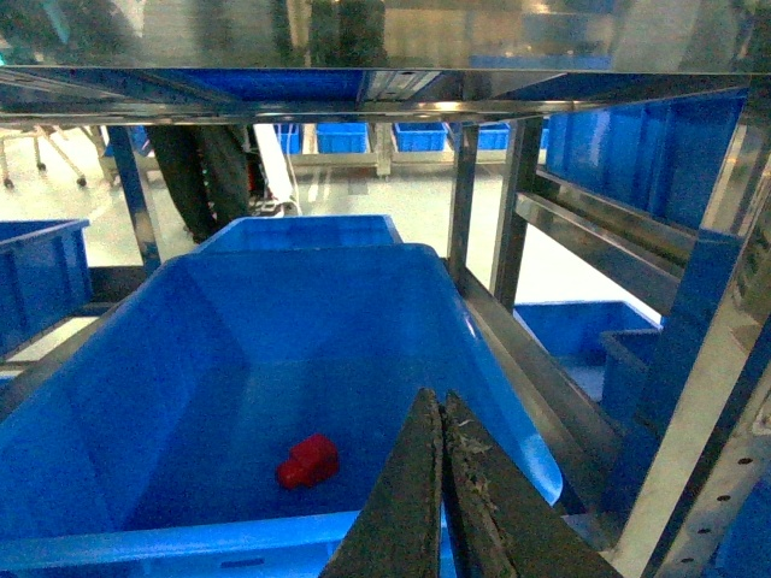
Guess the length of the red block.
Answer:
0.06 metres
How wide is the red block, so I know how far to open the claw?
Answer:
0.04 metres
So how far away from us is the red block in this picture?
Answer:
0.47 metres
